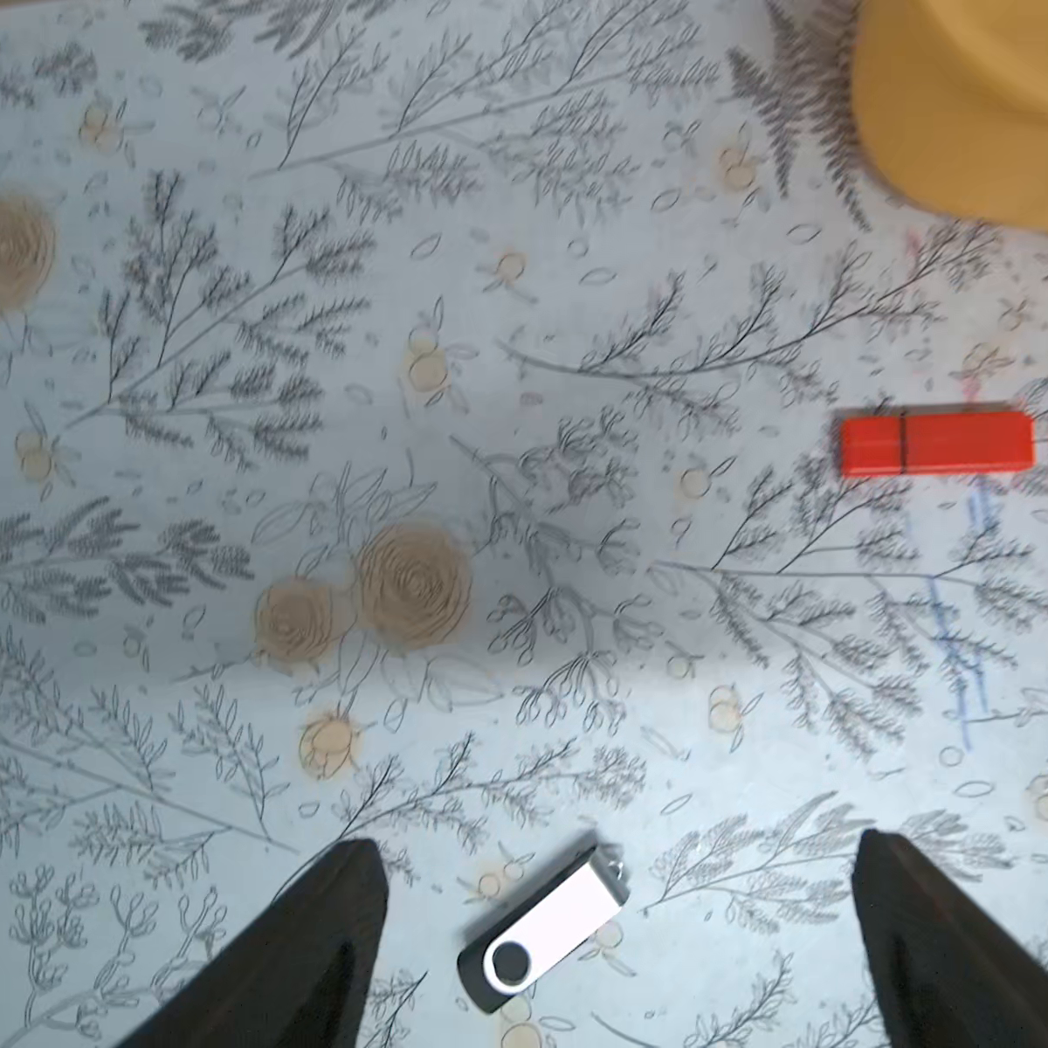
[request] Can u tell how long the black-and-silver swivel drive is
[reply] ~5.7 centimeters
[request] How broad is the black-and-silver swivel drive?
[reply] ~2.0 centimeters
